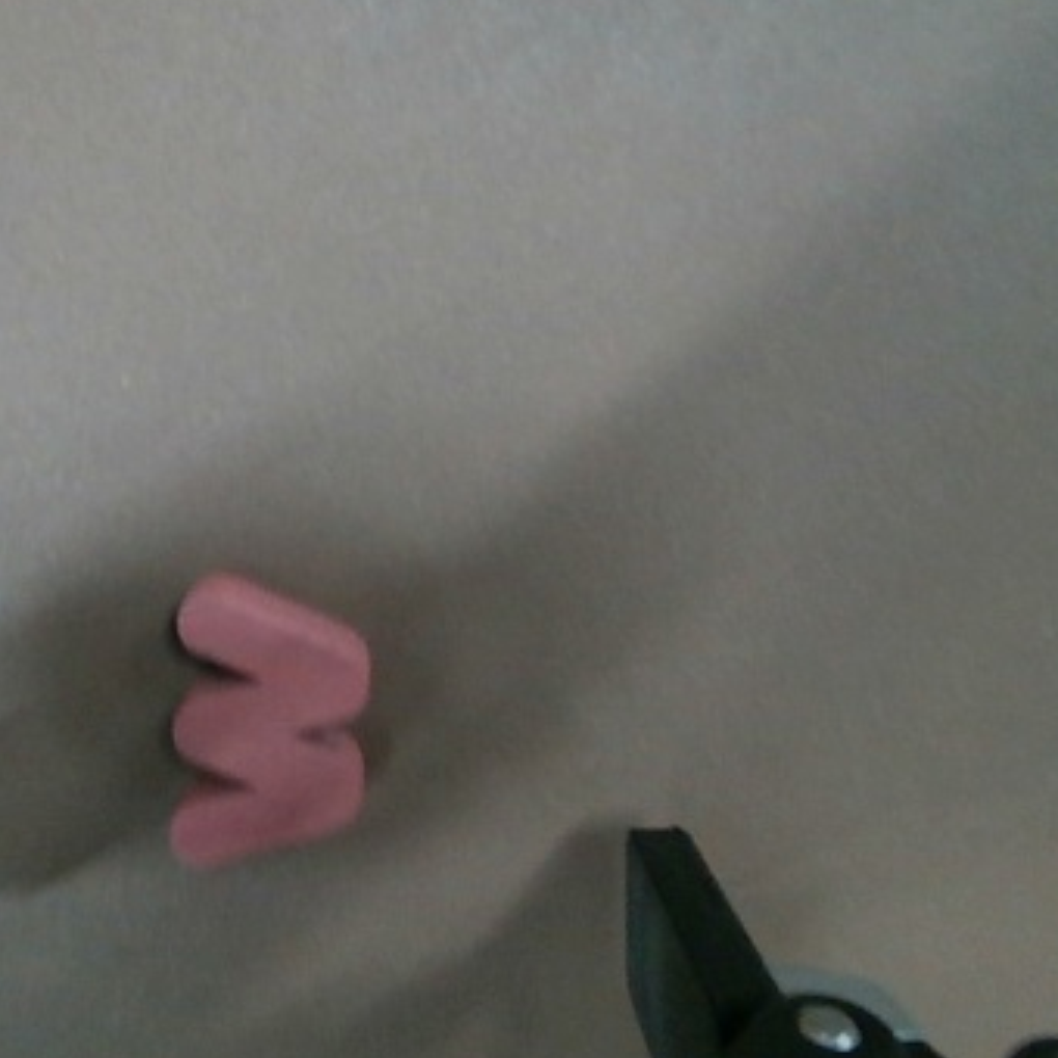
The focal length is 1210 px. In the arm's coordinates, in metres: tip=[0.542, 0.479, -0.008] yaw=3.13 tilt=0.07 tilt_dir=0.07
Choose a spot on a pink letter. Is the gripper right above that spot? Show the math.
Pink letter: pixel (272, 720)
Spot straight below the gripper: (272, 847)
Error right in the picture ≈ 0.003 m
Error up in the picture ≈ 0.022 m
Picture right, in the arm's axes = (cos(yaw), sin(yaw)) = (cos(3.13), sin(3.13)) = (-1.000, 0.012)
Picture up, in the arm's axes = (-sin(yaw), cos(yaw)) = (-0.012, -1.000)
Move = error right · picture right + error up · picture up = 0.003 · (-1.000, 0.012) + 0.022 · (-0.012, -1.000) = (-0.003, -0.022) m
Target = tip + move = (0.542, 0.479) + (-0.003, -0.022) = (0.539, 0.457) m
Length of the move = √((-0.003)² + (-0.022)²) = 0.022 m
Lined up (within 0.02 m)? 0.022 ≥ 0.02, so no
